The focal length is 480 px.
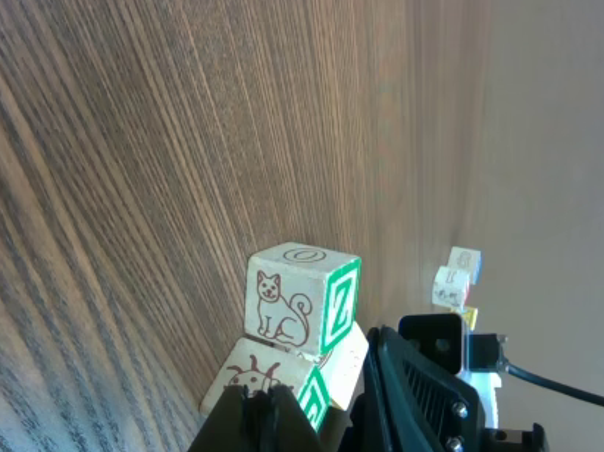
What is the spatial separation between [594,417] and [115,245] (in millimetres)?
861

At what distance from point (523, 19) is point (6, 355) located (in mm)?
531

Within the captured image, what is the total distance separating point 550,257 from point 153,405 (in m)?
0.608

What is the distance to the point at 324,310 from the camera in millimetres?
154

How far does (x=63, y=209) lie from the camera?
0.318 feet

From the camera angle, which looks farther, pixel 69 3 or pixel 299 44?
pixel 299 44

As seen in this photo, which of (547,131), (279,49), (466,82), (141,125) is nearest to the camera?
(141,125)

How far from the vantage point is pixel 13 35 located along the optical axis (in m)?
0.082

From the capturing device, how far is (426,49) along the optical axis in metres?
0.318

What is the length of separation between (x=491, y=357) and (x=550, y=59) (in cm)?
34.7

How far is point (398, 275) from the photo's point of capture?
358 millimetres

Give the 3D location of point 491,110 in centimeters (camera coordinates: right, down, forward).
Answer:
(20.9, -12.8, 55.1)

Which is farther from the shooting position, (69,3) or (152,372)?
(152,372)

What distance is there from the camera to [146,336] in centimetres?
12.6

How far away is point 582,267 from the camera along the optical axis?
615mm

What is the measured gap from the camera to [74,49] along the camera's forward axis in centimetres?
9.3

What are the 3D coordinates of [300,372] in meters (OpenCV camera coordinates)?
(-0.001, 0.047, 0.152)

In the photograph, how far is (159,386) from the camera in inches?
5.29

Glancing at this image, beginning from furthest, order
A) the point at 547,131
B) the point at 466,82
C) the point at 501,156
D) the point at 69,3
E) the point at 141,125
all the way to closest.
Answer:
the point at 501,156 > the point at 547,131 > the point at 466,82 > the point at 141,125 > the point at 69,3

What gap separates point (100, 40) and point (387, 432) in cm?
19.2

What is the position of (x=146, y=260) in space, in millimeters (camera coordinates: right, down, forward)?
(-41, 9, 121)

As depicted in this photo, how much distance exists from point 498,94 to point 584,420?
554 millimetres
